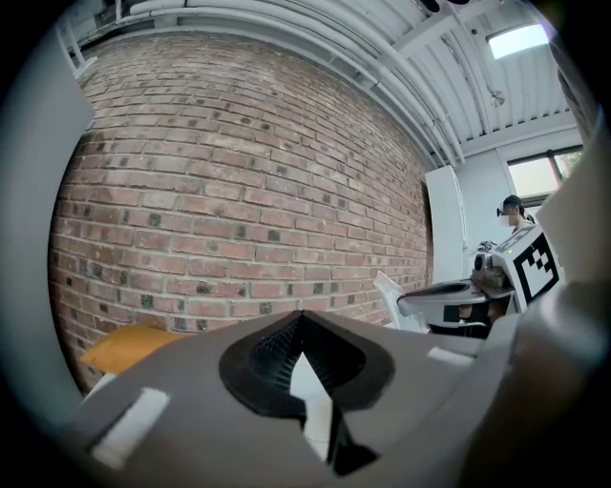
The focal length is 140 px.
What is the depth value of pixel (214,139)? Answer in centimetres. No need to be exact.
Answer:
~38 cm
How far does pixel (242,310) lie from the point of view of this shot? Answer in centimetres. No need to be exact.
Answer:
~40 cm
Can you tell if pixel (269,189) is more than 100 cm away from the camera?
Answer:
No
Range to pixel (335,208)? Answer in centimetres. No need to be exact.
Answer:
~59 cm
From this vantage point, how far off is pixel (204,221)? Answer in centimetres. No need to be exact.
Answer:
~37 cm
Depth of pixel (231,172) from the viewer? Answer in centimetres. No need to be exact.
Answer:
~41 cm
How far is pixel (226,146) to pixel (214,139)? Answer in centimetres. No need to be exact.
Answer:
~5 cm
